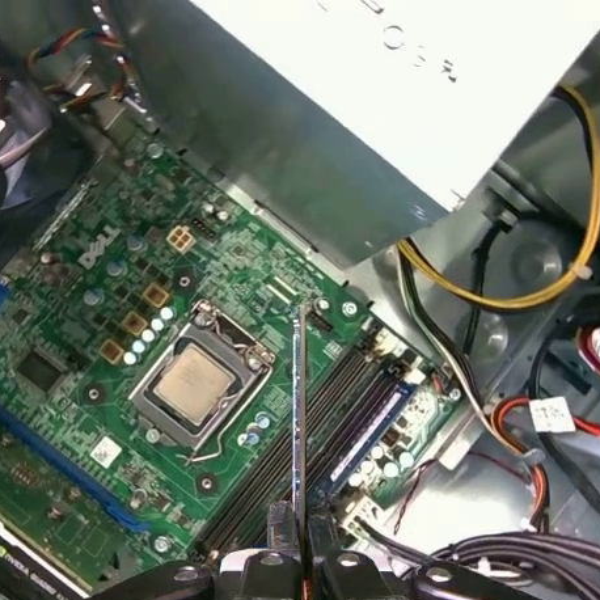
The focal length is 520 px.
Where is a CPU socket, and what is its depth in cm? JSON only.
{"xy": [212, 370], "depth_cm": 26.7}
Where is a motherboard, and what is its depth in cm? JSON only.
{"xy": [100, 415], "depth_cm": 26.9}
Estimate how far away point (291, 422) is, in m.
0.267
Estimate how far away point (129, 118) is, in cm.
26.3
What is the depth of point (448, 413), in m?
0.278
